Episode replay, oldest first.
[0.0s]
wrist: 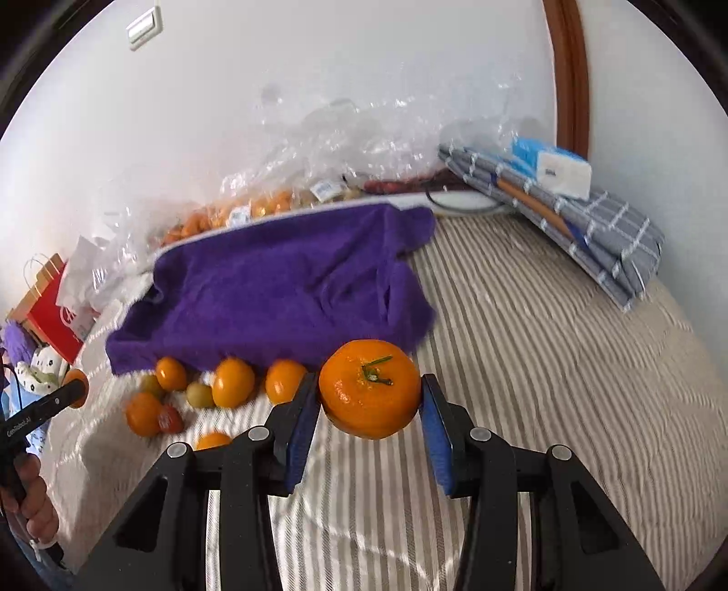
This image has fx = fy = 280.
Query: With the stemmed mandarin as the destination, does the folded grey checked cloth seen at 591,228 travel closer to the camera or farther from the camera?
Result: Closer
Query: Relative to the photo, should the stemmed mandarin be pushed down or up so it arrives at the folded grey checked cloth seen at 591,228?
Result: Up
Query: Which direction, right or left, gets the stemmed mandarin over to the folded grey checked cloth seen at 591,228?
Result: Right
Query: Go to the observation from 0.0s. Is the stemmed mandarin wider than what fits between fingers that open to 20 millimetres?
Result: Yes
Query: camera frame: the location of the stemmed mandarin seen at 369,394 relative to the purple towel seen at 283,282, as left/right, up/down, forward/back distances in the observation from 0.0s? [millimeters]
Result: 93 millimetres right, 61 millimetres down and 192 millimetres back
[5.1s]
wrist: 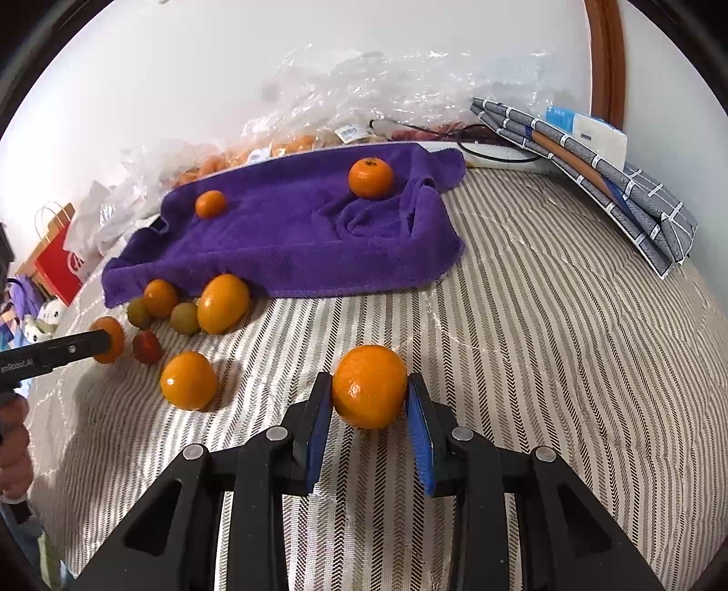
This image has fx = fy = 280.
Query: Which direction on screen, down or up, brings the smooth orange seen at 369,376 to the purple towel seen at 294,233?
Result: Up
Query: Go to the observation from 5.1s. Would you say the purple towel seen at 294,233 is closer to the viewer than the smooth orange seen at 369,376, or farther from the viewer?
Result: Farther
